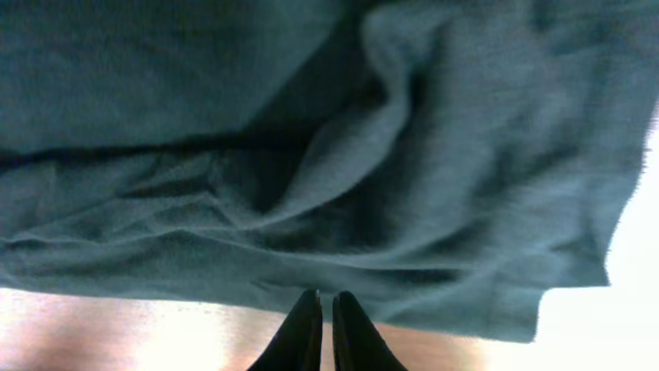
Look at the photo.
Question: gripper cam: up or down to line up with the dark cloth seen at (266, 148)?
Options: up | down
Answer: up

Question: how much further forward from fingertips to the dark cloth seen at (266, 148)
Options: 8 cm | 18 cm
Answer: 8 cm

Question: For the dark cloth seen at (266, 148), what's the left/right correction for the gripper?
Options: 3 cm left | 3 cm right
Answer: 3 cm left

